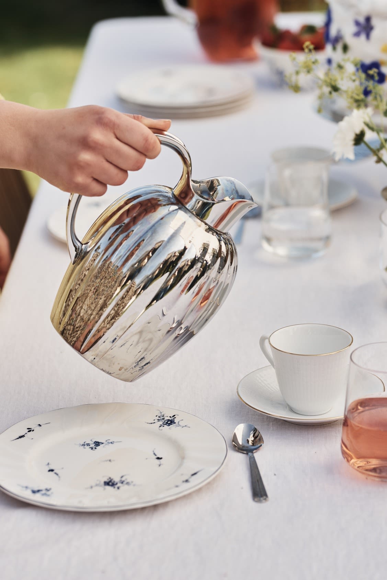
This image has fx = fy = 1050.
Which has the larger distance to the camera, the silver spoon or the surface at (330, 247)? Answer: The surface at (330, 247).
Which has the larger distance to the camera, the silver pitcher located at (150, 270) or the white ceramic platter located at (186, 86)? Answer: The white ceramic platter.
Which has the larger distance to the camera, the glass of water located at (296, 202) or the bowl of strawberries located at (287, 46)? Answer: The bowl of strawberries.
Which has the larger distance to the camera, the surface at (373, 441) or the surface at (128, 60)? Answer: The surface at (128, 60).
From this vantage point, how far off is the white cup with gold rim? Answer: Approx. 92.6 centimetres.
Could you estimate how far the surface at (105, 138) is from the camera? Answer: Approx. 91.1 centimetres.
